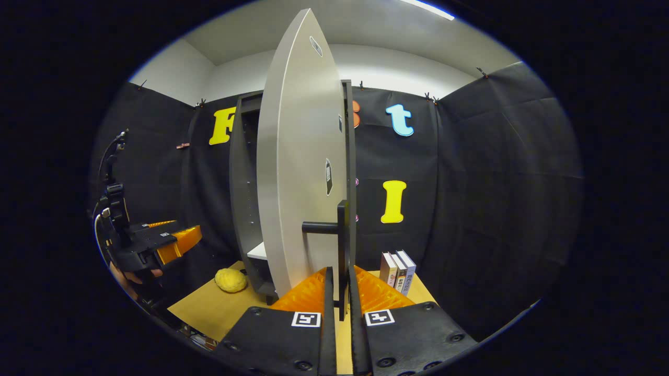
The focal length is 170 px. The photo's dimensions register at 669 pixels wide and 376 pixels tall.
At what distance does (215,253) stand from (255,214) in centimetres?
76.6

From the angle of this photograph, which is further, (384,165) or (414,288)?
(384,165)

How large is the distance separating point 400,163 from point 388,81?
0.741 meters

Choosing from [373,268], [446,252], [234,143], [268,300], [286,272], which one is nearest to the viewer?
[286,272]

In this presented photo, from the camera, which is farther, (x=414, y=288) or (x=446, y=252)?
(x=446, y=252)

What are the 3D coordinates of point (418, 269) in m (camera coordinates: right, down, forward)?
(0.643, 0.676, 1.045)

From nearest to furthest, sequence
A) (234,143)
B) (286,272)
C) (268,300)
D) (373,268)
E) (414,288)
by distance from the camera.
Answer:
(286,272) → (234,143) → (268,300) → (414,288) → (373,268)

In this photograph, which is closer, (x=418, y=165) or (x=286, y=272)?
(x=286, y=272)

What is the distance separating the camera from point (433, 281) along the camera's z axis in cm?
86.8

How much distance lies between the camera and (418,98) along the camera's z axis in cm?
95.3

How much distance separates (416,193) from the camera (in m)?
0.989

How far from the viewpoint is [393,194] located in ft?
3.244

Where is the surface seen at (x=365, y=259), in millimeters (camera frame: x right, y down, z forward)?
(198, 516, 1022)

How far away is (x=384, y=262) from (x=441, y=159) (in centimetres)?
83.2

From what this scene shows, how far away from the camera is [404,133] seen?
954 millimetres

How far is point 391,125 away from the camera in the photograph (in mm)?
954

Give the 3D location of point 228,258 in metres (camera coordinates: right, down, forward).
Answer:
(-0.767, 0.541, 0.934)

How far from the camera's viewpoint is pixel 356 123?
94.7cm

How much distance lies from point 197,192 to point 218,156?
0.316 m

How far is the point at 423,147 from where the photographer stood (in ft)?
3.173

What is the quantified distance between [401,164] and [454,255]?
0.729m

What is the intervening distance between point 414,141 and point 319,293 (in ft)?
3.663

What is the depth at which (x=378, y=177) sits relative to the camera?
3.212 feet
